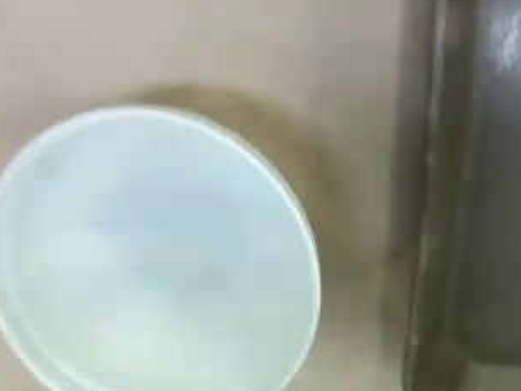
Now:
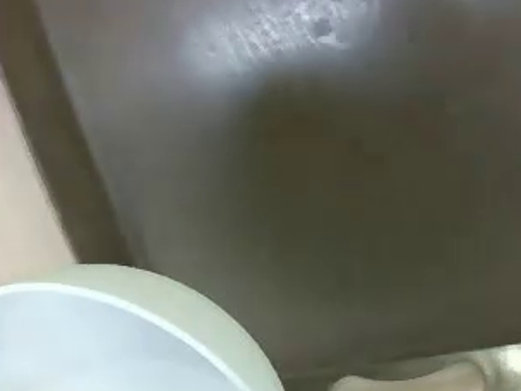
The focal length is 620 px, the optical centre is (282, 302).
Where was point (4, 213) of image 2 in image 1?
[267, 15]
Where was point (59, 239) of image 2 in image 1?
[351, 84]
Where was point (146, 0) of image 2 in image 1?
out of view
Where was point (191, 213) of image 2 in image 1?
out of view
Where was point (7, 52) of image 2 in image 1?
out of view
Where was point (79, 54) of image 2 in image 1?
out of view
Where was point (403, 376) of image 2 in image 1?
out of view
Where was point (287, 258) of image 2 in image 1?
out of view
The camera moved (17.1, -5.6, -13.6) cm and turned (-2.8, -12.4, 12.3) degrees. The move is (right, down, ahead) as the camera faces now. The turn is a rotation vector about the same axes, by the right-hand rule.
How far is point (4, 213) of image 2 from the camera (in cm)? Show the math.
Match in image 1: (267, 15)
Lens distortion: too large to triangulate
Depth ~ 32.3 cm
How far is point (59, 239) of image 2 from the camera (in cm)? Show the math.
Match in image 1: (351, 84)
Lens distortion: too large to triangulate
Depth ~ 32.5 cm
